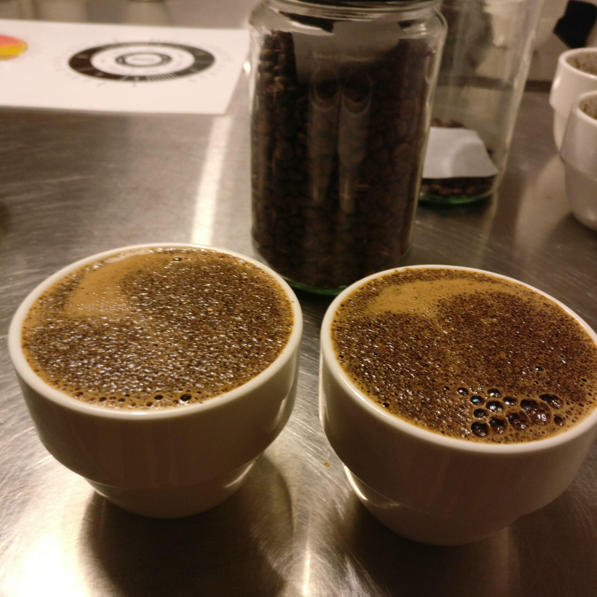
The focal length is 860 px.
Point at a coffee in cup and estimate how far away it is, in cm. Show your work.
Location: (159, 372)
Edges: (18, 377), (297, 367)
Apparent size = √((297 − 18)² + (377 − 367)²) = 279 px
Actual size ≈ 8.9 cm
Depth = focal length × actual size / apparent size = 860 × 8.9 / 279 = 27.4 cm
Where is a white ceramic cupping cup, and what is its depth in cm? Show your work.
Location: (166, 436)
Edges: (34, 424), (280, 428)
Apparent size = √((280 − 34)² + (428 − 424)²) = 246 px
Actual size ≈ 7.4 cm
Depth = focal length × actual size / apparent size = 860 × 7.4 / 246 = 25.9 cm
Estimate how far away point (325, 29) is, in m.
0.34
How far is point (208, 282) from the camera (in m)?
0.31
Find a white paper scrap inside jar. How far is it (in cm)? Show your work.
Location: (456, 154)
Edges: (427, 149), (493, 163)
Apparent size = √((493 − 427)² + (163 − 149)²) = 67 px
Actual size ≈ 3.8 cm
Depth = focal length × actual size / apparent size = 860 × 3.8 / 67 = 48.8 cm
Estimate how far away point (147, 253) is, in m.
0.33
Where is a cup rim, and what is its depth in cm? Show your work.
Location: (160, 412)
Edges: (10, 352), (301, 335)
Apparent size = √((301 − 10)² + (352 − 335)²) = 291 px
Actual size ≈ 8.9 cm
Depth = focal length × actual size / apparent size = 860 × 8.9 / 291 = 26.3 cm
